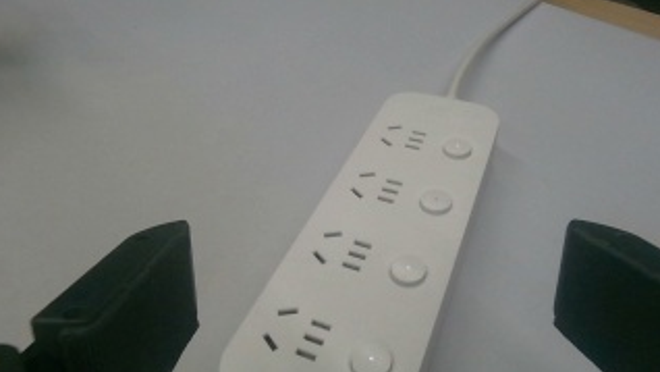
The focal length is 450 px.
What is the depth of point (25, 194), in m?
0.271
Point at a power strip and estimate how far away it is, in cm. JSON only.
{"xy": [322, 360], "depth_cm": 15.8}
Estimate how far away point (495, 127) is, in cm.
24.5
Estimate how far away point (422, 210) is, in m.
0.205
